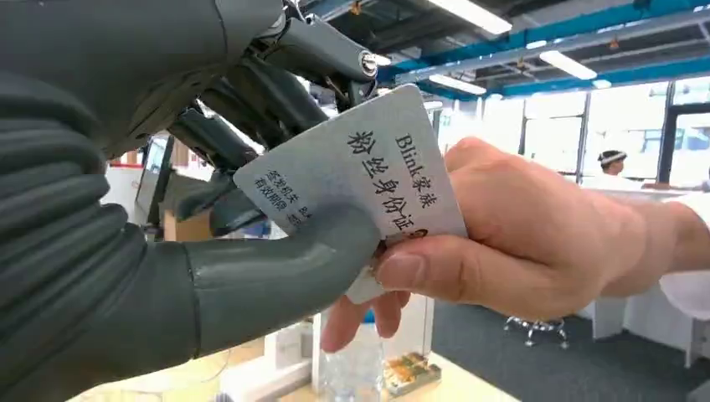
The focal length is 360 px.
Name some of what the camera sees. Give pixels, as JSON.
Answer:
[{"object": "card", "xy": [352, 179]}]

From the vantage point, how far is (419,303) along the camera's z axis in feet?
1.623
